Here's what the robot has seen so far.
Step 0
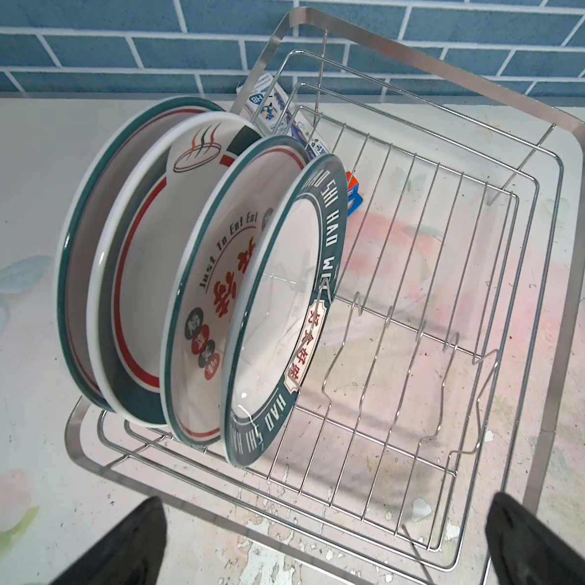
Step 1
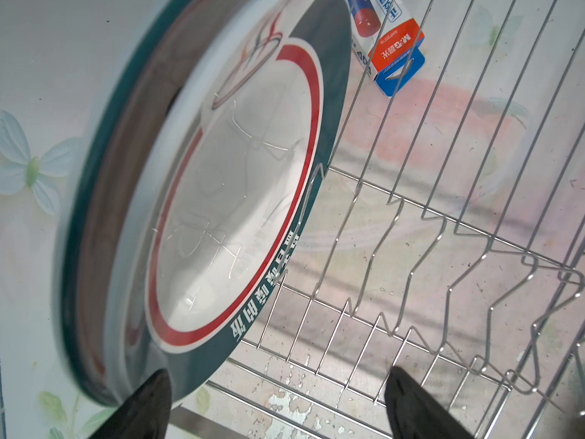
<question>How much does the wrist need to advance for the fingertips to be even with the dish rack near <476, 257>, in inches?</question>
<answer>In the gripper's forward direction, the gap from the tips to the dish rack near <476, 257> measures 5.7 in.</answer>
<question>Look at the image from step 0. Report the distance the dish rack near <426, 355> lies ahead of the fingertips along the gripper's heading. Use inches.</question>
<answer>Measured along the approach axis, the fingertips are short of the dish rack near <426, 355> by 9.3 in.</answer>
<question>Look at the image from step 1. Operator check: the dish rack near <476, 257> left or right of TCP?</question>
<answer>Aligning the TCP with the dish rack near <476, 257> requires a shift to the right.</answer>
